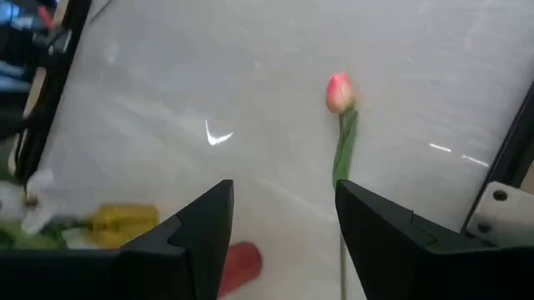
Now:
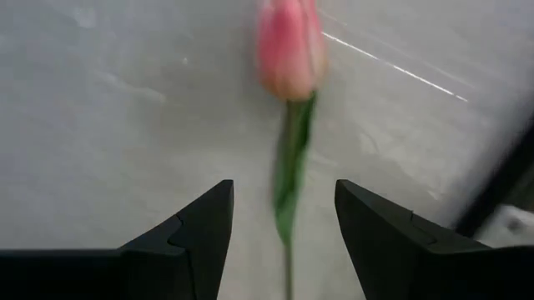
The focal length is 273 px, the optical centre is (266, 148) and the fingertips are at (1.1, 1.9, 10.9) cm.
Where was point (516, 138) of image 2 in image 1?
[502, 137]
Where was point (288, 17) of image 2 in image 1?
[334, 80]
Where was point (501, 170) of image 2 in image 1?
[496, 159]
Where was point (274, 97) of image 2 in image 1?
[333, 114]
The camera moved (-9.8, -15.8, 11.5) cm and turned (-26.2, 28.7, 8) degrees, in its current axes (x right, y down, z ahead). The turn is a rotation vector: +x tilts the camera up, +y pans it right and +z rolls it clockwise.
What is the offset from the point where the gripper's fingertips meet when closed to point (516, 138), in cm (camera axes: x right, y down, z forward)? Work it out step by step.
Match in image 1: (502, 137)
Lens distortion: small
Without the rotation = (502, 137) rotated by (26.2, -28.7, -8) degrees = (328, -4)
Parallax in x = 328 - 516 = -188 px
Pixels from centre = 328 - 266 = 62 px
Depth = (focal length × move right - pixels from centre × move ahead) / parallax = (273 × (-9.8) - 62 × 11.5) / (-188) = (-2675.4 - 713) / (-188) = -3388.4 / (-188) = 18.0 cm
Right of the camera ≈ 16.7 cm
Down from the camera ≈ -0.6 cm
From the fingertips = (right, down, depth) - fingertips = (16.7, -0.6, 18.0) - (1.1, 1.9, 10.9) = (15.6, -2.5, 7.1) cm
If I closed now, would that point be between the fingertips? no
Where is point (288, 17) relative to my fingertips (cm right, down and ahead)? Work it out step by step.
Match in image 1: (334, 80)
Lens distortion: small
Without the rotation = (334, 80) rotated by (26.2, -28.7, -8) degrees = (167, -88)
Parallax in x = 167 - 288 = -121 px
Pixels from centre = 167 - 266 = -99 px
Depth = (focal length × move right - pixels from centre × move ahead) / parallax = (273 × (-9.8) - (-99) × 11.5) / (-121) = (-2675.4 - (-1138.5)) / (-121) = -1536.9 / (-121) = 12.7 cm
Right of the camera = (x - centre x) × depth / focal length = (288 - 266) × 12.7 / 273 = 1.0 cm
Down from the camera = (y - centre y) × depth / focal length = (17 - 148) × 12.7 / 273 = -6.1 cm
From the fingertips = (right, down, depth) - fingertips = (1.0, -6.1, 12.7) - (1.1, 1.9, 10.9) = (-0.1, -8.0, 1.8) cm
If I closed now, would that point be between the fingertips? no
